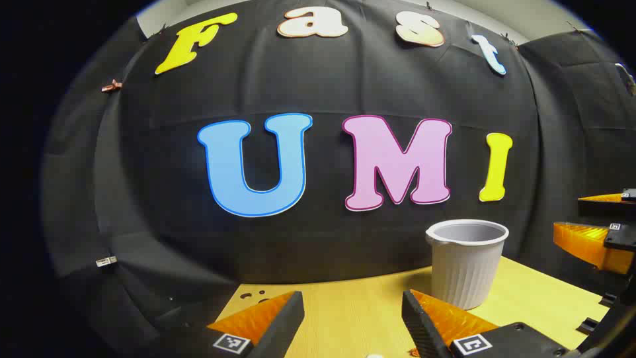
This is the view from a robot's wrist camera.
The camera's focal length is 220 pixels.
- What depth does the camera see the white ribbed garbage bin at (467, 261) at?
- It's 36.4 centimetres away.
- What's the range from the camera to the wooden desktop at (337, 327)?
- It's about 42.3 centimetres away.
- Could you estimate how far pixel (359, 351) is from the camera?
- 31.5 centimetres, roughly.
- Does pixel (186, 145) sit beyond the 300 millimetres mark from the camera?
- Yes.
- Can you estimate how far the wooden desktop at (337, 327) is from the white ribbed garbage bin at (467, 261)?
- Roughly 38.3 centimetres in a straight line.
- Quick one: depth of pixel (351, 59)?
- That's 54.5 centimetres.
